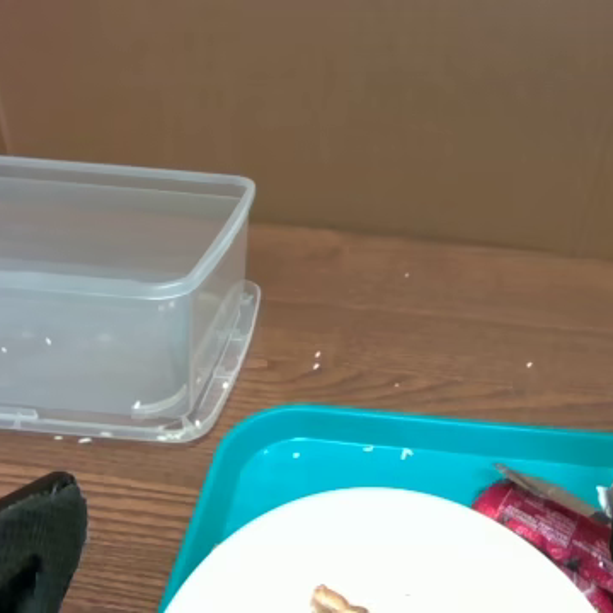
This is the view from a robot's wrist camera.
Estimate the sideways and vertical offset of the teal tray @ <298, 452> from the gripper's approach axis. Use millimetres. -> Move the gripper 30 millimetres left and 148 millimetres down.
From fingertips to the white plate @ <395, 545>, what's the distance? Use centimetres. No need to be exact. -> Around 19 centimetres, I'd say.
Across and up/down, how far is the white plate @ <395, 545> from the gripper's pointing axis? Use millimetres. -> You'd move 22 millimetres right and 144 millimetres down.
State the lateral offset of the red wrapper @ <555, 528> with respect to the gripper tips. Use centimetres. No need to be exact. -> 10 centimetres right or so.
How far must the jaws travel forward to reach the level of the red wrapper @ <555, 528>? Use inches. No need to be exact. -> Roughly 5 inches.
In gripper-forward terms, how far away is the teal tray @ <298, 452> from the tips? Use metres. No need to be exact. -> 0.19 metres ahead.
